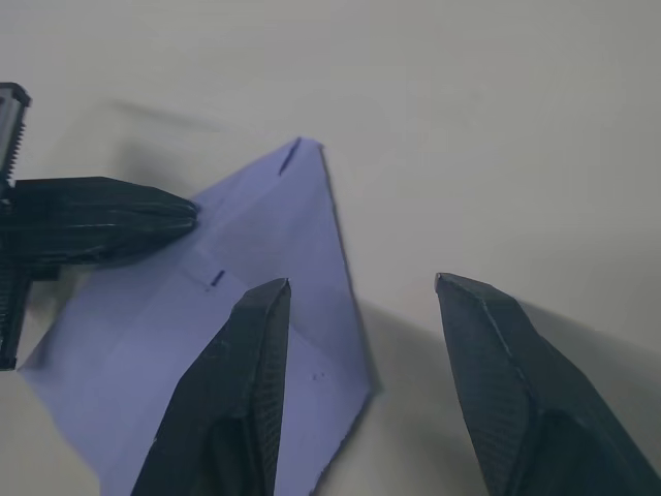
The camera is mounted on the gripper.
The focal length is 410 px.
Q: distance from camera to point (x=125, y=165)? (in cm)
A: It's about 22.3 cm away.
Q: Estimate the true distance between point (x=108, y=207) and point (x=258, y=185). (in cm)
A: About 6.1 cm.
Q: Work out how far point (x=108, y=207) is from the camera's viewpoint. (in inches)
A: Looks like 6.4 in.
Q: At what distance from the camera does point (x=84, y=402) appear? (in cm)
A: Approximately 16.9 cm.
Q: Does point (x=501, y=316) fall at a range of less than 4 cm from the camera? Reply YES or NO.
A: NO.
